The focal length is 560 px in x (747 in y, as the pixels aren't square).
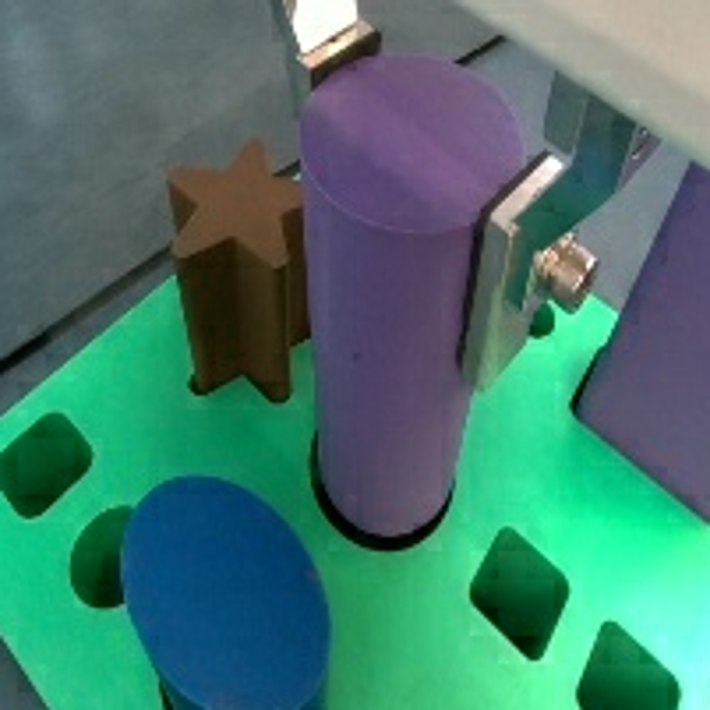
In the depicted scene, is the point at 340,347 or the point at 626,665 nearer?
the point at 340,347

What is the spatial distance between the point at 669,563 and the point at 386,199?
14.6 centimetres

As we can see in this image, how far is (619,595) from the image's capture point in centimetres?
17.9

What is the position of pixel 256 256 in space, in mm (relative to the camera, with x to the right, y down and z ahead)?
(-31, -23, 176)

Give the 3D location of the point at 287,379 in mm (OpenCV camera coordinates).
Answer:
(-25, 7, 206)

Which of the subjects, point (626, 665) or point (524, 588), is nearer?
point (626, 665)

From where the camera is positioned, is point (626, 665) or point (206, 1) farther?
point (206, 1)

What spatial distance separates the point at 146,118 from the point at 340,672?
249 millimetres

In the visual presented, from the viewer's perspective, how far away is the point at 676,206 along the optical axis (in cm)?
16.1

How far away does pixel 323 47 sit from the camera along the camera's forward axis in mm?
145

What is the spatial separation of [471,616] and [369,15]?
0.329 metres

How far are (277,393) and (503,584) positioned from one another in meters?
0.101

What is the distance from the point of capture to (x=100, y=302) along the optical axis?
0.972 feet

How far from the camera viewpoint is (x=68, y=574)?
17.2 cm

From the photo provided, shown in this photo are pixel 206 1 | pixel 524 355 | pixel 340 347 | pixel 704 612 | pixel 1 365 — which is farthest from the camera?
pixel 206 1

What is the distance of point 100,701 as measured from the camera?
0.154 m

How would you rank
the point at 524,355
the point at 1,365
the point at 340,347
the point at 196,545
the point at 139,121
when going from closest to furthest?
1. the point at 196,545
2. the point at 340,347
3. the point at 524,355
4. the point at 1,365
5. the point at 139,121

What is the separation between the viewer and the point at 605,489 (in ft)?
0.656

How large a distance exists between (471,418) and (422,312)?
0.301 ft

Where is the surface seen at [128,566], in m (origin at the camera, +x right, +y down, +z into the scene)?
(-0.050, 0.035, 0.122)

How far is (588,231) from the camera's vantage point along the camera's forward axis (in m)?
0.360

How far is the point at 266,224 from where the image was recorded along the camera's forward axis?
0.183 m

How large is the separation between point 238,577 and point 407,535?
0.084 meters
